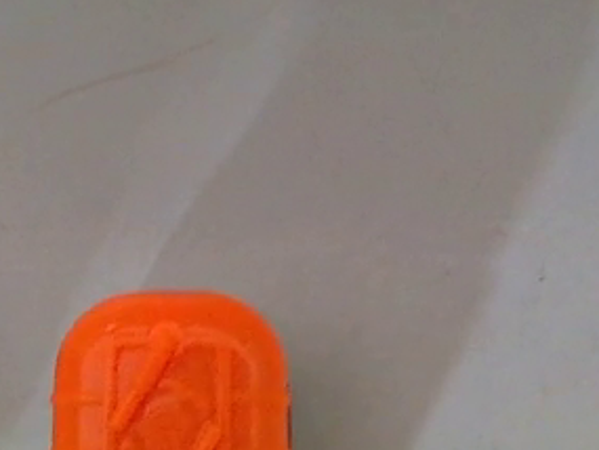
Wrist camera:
Estimate the distance that separates pixel (x=337, y=34) and pixel (x=278, y=303). Measure in mm. Number only.

44

Which is the closer of the two, the orange-topped toy @ (x=171, y=432) or pixel (x=278, y=303)?

orange-topped toy @ (x=171, y=432)

Pixel (x=406, y=392) is how far from the camera? Measure in mm. Number only.

119

Let me know the depth of pixel (x=259, y=270). Measure in mm. Number only.

122

Work out how far pixel (x=259, y=270) is from the orange-topped toy @ (x=171, y=432). Measure in mm. Number only.

44

Find the distance between pixel (x=494, y=226) and pixel (x=406, y=392). Measure in mm. Number only.

28

So how far is pixel (x=209, y=15) from pixel (x=562, y=120)? Measure in mm. Number only.

57

